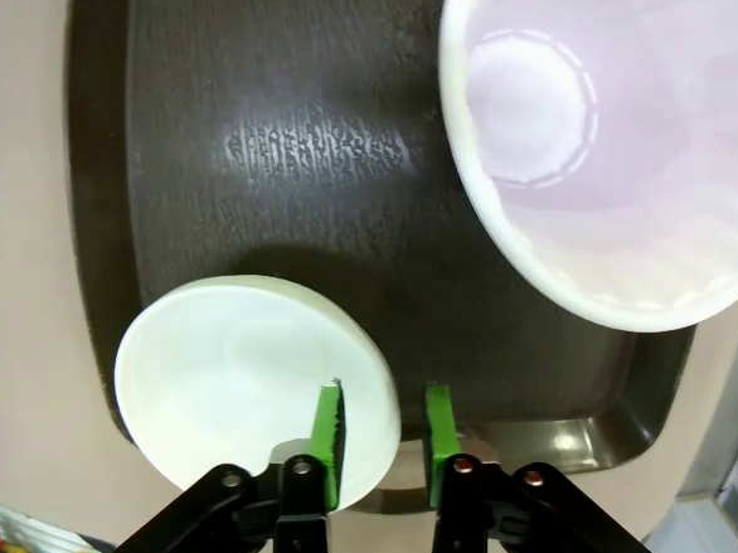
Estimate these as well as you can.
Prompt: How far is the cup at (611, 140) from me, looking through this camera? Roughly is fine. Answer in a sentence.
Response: It's 16 cm away.

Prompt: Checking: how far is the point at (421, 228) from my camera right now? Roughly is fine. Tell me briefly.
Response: About 19 cm.

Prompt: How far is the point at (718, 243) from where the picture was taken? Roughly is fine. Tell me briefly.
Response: Roughly 9 cm.

